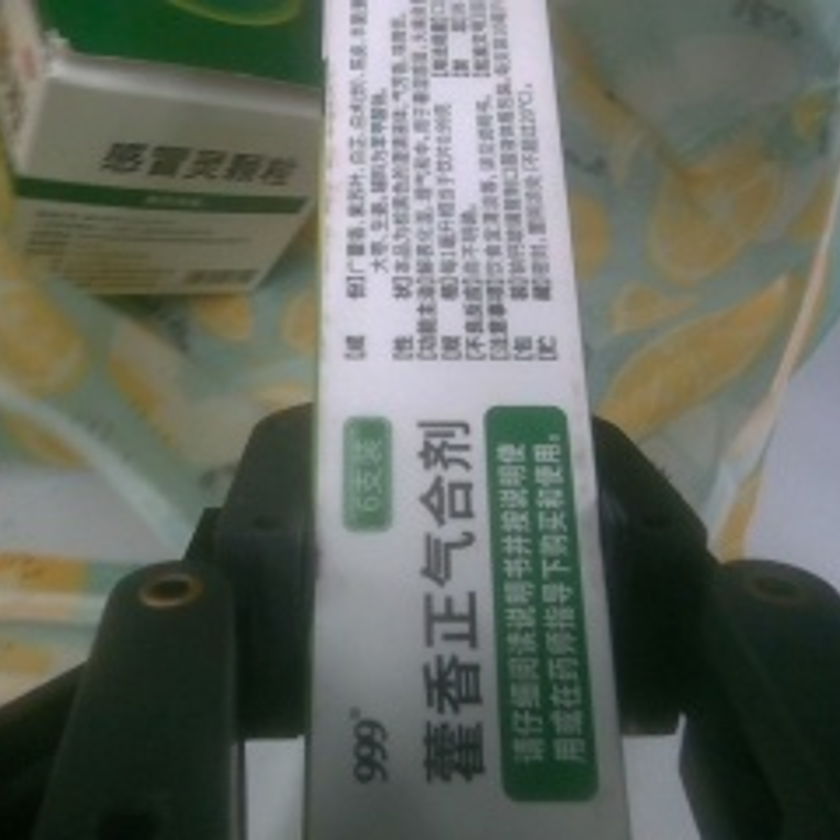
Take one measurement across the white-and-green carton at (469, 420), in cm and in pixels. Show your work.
Actual span ≈ 2.5 cm
Edge pixels: (316, 420), (589, 420)
Span in pixels = 589 - 316 = 273 px
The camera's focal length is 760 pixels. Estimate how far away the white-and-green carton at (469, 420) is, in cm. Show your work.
Distance = focal length · actual span / span in pixels = 760 · 2.5 / 273 = 7.0 cm
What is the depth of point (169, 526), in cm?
17.2
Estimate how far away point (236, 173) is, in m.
0.174
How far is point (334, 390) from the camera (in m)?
0.073
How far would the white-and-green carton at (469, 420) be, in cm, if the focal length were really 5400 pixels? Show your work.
Distance = focal length · actual span / span in pixels = 5400 · 2.5 / 273 = 49.5 cm
